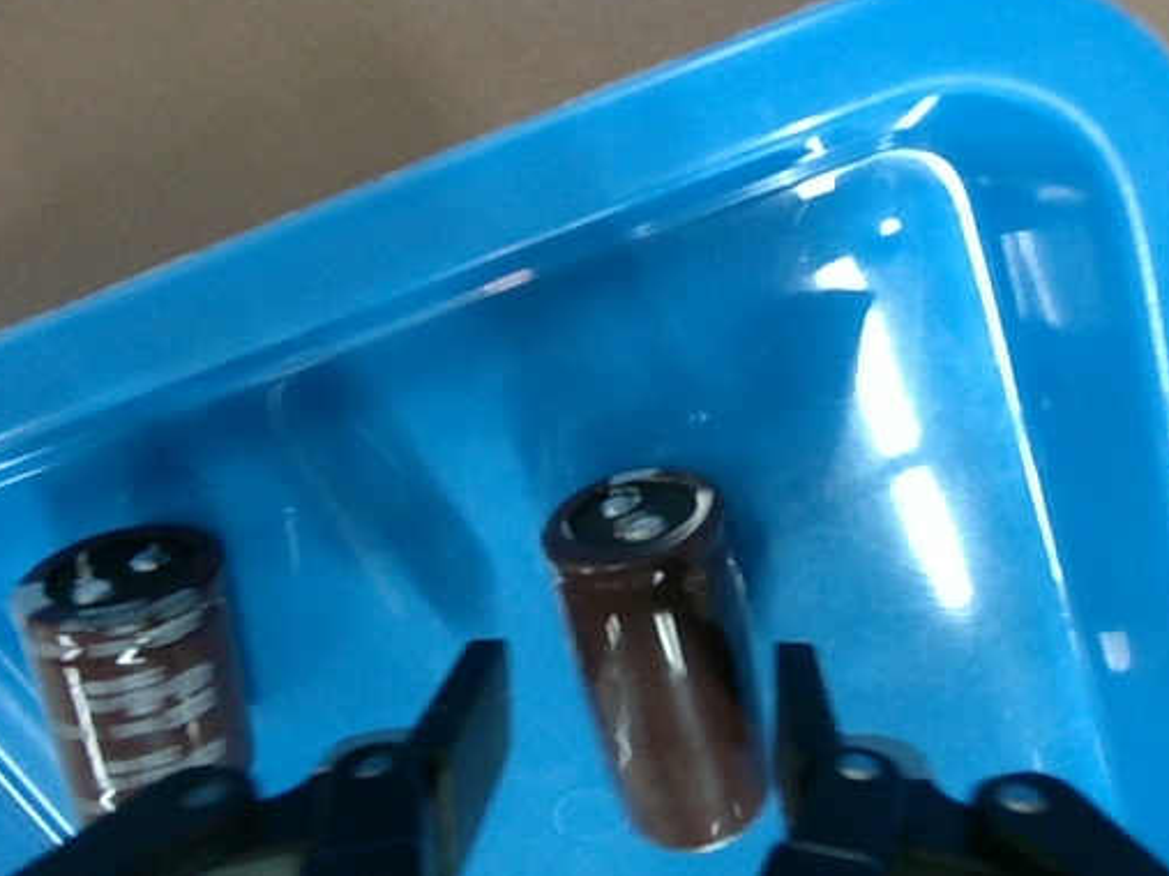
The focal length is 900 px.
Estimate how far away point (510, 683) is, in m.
0.175
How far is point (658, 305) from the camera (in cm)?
14.5
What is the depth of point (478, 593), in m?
0.166
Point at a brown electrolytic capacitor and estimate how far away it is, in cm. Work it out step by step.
Location: (662, 655)
Opposite edges: (619, 476), (726, 841)
Span in pixels = √((726 - 619)² + (841 - 476)²) = 380 px
Actual span ≈ 6.3 cm
Depth = focal length · actual span / span in pixels = 900 · 6.3 / 380 = 14.9 cm
